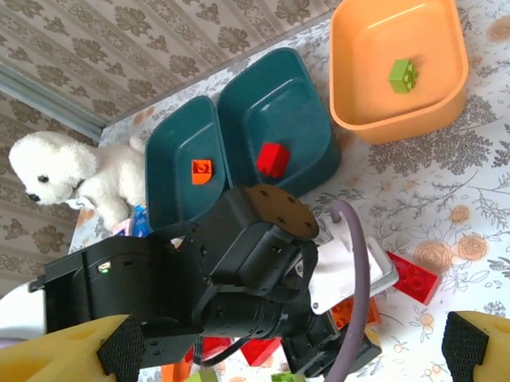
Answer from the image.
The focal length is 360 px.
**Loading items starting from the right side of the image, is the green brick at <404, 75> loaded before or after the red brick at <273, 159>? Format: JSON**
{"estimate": "before"}

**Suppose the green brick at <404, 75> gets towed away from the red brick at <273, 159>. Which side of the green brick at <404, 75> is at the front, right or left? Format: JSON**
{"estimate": "right"}

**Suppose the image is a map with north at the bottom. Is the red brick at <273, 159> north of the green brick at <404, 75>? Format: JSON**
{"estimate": "yes"}

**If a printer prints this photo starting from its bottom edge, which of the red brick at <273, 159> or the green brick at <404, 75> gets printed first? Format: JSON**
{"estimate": "the red brick"}

